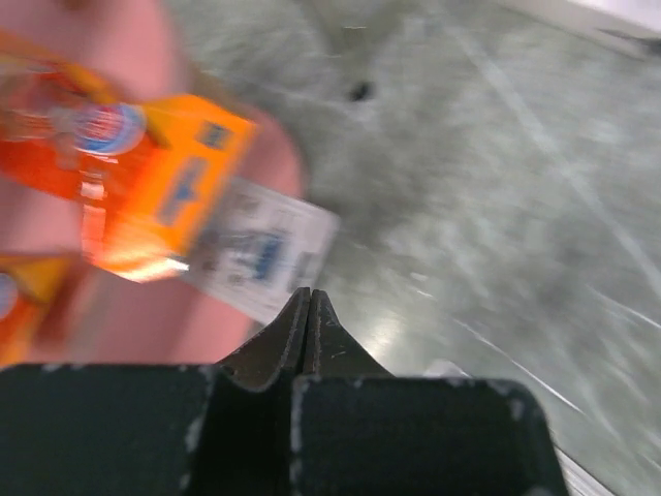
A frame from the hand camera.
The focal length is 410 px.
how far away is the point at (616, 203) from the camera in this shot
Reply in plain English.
In this image, the depth of the point at (616, 203) is roughly 29.6 cm.
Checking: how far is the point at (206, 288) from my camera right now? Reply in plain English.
In camera coordinates, the point at (206, 288) has a depth of 35.1 cm.
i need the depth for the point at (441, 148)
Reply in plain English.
The estimated depth of the point at (441, 148) from the camera is 34.1 cm.
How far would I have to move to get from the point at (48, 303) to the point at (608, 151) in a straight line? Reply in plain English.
A straight line from the point at (48, 303) to the point at (608, 151) would be 37.0 cm long.
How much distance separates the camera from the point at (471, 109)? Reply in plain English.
The point at (471, 109) appears at a camera distance of 33.9 cm.
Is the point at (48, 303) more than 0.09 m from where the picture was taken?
Yes.
